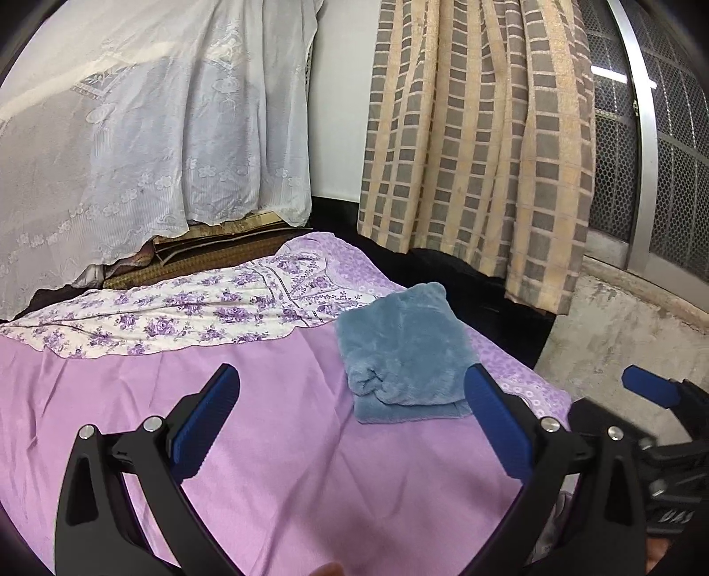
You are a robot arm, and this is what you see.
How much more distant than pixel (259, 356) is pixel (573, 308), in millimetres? 77
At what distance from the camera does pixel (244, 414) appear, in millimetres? 303
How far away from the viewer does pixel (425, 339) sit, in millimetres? 353
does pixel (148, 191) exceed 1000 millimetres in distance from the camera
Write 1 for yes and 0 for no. 0
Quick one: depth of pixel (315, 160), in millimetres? 970
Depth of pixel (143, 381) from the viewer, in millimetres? 317
